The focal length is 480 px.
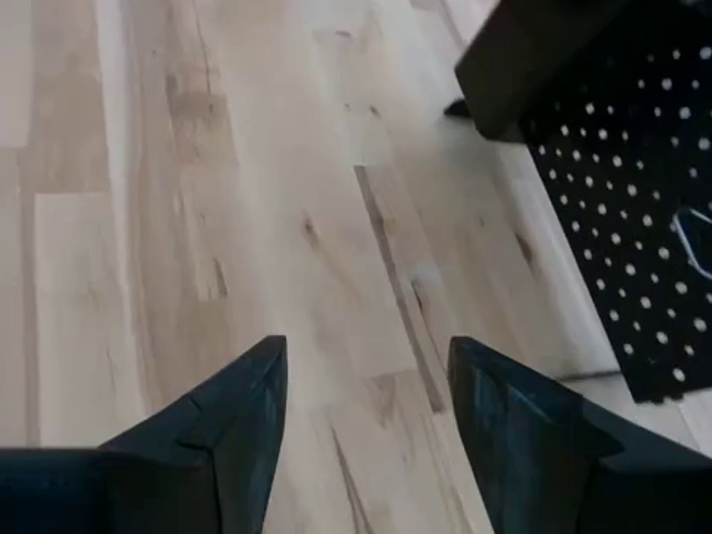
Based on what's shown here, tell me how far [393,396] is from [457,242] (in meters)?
0.14

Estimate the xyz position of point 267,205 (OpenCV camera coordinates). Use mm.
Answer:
(-63, -43, 338)

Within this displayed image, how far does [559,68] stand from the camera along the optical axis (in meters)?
0.31

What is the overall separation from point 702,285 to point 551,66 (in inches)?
6.62

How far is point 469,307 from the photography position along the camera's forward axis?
0.36 metres

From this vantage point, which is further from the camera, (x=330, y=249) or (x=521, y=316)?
(x=521, y=316)

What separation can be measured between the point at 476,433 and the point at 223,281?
0.23 meters

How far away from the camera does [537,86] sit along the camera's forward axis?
1.055 ft

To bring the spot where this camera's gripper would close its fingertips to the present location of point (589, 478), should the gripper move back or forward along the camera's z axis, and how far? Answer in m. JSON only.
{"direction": "back", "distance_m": 0.049}

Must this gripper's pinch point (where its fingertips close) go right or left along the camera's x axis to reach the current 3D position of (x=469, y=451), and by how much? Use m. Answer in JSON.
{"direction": "right", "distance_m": 0.019}

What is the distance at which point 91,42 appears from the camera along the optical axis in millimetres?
345

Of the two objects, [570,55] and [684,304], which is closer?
[570,55]

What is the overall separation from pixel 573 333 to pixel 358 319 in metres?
0.18

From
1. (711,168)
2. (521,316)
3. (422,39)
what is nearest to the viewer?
(711,168)

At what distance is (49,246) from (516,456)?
0.28m

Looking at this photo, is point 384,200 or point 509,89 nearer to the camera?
point 509,89

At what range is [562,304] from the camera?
0.40 m

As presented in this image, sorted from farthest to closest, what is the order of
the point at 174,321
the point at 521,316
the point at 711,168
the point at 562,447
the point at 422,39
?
1. the point at 422,39
2. the point at 521,316
3. the point at 711,168
4. the point at 174,321
5. the point at 562,447

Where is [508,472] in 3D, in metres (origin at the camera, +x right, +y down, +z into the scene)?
(0.025, 0.034, 0.080)

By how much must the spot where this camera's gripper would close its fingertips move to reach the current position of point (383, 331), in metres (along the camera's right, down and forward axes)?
(0.015, 0.024, 0.218)

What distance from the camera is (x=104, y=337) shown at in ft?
0.85

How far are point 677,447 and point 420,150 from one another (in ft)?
1.24

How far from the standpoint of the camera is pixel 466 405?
3.78 inches

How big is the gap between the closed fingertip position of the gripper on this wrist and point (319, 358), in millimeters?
198

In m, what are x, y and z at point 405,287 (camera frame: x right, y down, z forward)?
(0.035, 0.015, 0.351)

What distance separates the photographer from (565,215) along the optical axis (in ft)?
1.32

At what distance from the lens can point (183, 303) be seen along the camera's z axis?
28.5 centimetres
